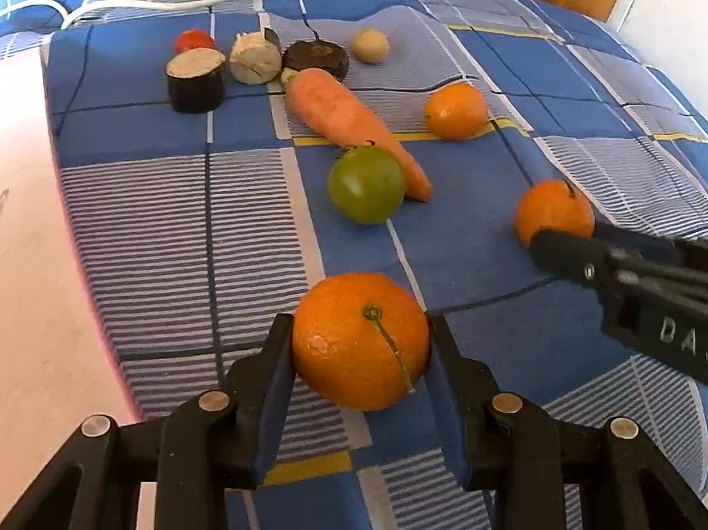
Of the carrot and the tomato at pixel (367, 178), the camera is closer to the tomato.
